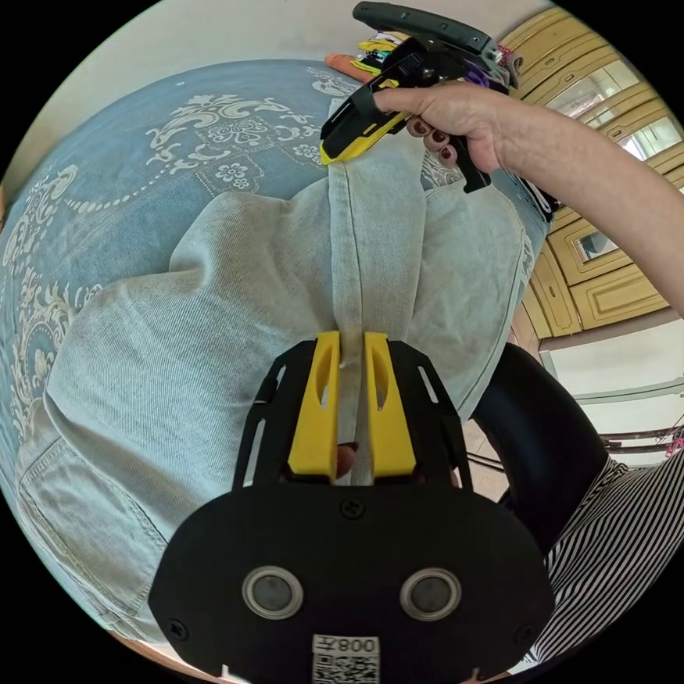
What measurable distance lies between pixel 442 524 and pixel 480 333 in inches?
12.43

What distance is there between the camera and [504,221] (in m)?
0.454

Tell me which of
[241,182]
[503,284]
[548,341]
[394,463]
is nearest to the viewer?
[394,463]

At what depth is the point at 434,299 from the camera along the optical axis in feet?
0.886

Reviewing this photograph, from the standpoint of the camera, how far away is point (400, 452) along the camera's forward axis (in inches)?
2.59

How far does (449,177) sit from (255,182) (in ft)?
1.542

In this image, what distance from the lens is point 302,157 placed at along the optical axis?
0.952 ft

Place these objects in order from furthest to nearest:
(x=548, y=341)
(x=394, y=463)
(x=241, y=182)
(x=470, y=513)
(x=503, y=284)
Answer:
(x=548, y=341), (x=503, y=284), (x=241, y=182), (x=394, y=463), (x=470, y=513)

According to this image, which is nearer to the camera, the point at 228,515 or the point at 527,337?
the point at 228,515

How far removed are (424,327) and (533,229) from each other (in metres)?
0.815

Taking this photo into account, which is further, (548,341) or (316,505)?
(548,341)

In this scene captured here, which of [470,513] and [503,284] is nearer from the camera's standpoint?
[470,513]

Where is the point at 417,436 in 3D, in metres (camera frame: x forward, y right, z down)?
(0.070, 0.026, 0.033)

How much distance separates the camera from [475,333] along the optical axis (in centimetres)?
28.8

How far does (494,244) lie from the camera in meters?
0.403

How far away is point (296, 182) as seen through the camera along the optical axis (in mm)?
276

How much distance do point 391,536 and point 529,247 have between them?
2.699ft

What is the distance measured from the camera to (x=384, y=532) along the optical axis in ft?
0.135

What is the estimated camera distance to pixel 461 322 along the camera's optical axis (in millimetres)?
282

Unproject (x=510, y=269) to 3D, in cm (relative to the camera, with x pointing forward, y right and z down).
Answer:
(39.3, 38.2, -16.8)

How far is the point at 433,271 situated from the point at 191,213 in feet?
1.101

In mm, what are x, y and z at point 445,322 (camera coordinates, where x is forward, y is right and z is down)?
(271, 137, -26)
